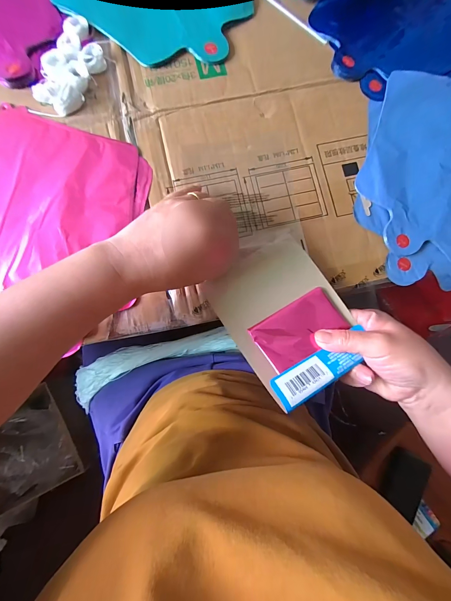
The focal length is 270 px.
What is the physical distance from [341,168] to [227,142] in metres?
0.14

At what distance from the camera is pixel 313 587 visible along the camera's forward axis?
5.22 inches

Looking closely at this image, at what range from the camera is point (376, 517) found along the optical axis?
0.17 m

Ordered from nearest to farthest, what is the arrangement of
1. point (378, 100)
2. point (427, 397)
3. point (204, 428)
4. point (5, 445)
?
point (427, 397)
point (204, 428)
point (378, 100)
point (5, 445)

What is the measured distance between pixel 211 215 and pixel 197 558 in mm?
219

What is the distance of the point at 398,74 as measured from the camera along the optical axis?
1.063ft

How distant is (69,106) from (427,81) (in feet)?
1.39

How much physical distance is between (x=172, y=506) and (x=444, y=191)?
0.41 metres

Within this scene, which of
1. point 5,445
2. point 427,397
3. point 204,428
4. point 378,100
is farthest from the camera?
point 5,445

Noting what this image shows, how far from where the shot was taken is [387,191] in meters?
0.30

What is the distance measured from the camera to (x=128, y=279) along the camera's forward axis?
20.7 cm

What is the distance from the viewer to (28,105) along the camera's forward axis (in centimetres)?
31.6

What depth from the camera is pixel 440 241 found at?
301 mm

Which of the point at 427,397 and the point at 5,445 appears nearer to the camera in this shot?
the point at 427,397

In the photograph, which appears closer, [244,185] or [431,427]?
[431,427]

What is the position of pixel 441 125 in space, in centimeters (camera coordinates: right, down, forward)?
(26.0, -21.0, 32.3)

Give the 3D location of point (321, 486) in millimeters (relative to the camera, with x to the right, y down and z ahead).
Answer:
(65, 127, 183)

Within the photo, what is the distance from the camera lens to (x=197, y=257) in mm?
223

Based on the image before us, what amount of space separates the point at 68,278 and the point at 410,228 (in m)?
0.34

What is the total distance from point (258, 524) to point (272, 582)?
2.5 cm

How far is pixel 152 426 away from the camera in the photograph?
1.096ft

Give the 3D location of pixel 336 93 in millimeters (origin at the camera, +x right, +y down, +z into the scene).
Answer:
(135, -251, 326)
